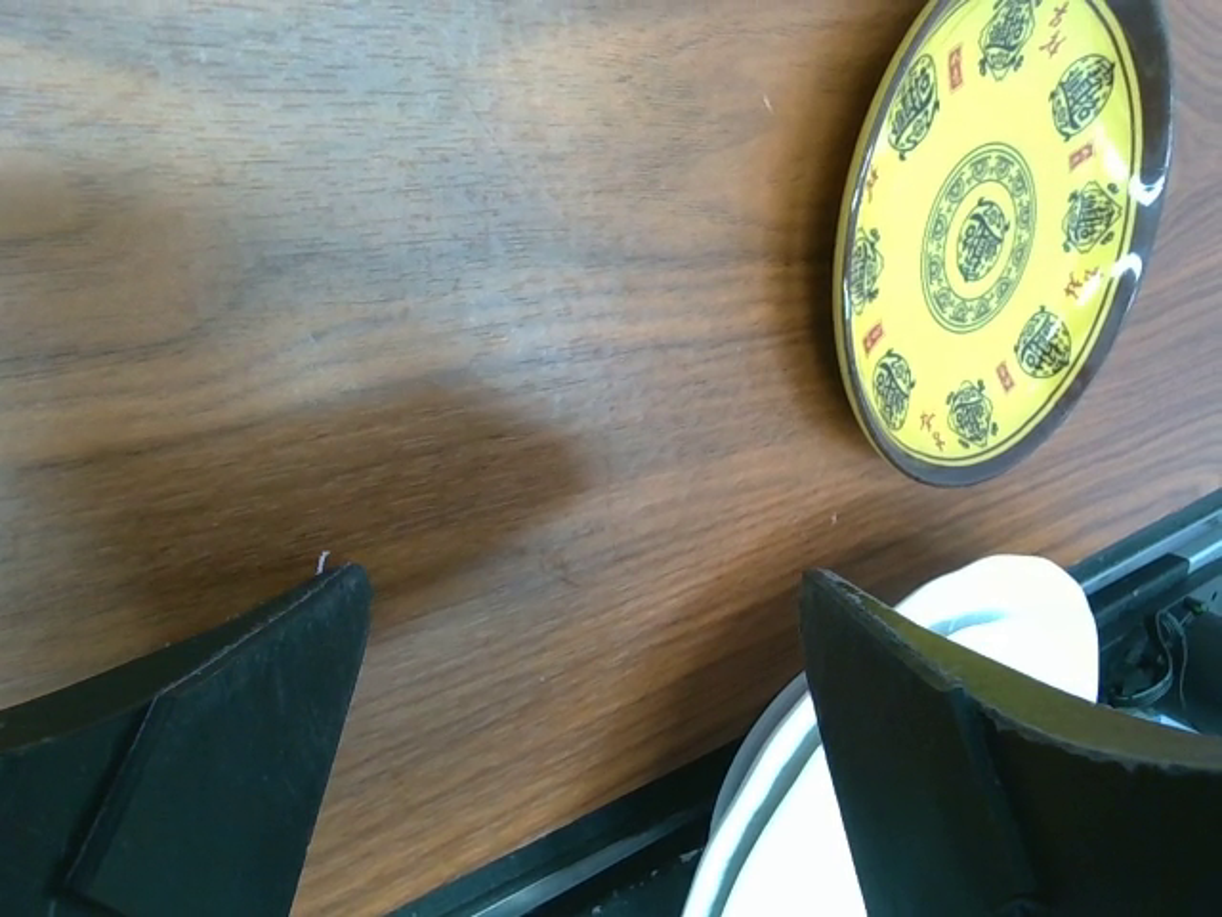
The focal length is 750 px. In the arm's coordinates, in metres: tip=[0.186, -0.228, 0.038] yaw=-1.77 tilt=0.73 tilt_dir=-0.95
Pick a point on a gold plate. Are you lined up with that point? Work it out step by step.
Gold plate: pixel (1003, 199)
Spot straight below the gripper: (518, 534)
Error right in the picture ≈ 0.160 m
Error up in the picture ≈ 0.076 m
Picture right, in the arm's axes = (cos(yaw), sin(yaw)) = (cos(-1.77), sin(-1.77)) = (-0.198, -0.980)
Picture up, in the arm's axes = (-sin(yaw), cos(yaw)) = (0.980, -0.198)
Move = error right · picture right + error up · picture up = 0.160 · (-0.198, -0.980) + 0.076 · (0.980, -0.198) = (0.043, -0.172) m
Target = tip + move = (0.186, -0.228) + (0.043, -0.172) = (0.229, -0.400) m
Distance to move = √(0.043² + (-0.172)²) = 0.177 m
Lined up (within 0.02 m)? 0.177 ≥ 0.02, so no
